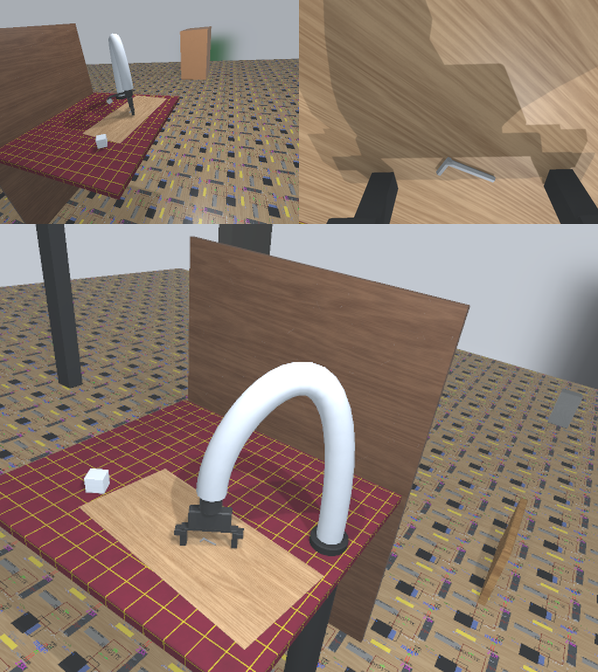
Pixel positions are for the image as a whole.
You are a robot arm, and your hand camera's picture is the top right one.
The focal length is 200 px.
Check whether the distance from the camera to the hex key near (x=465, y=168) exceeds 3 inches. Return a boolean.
true
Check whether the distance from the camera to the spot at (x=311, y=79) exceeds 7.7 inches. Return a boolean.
false
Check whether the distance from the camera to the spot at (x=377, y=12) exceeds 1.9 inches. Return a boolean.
true
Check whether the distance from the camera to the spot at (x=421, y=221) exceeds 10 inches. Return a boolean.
false
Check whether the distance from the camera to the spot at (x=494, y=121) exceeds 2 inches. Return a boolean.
true
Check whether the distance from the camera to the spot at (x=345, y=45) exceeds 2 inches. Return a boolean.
true
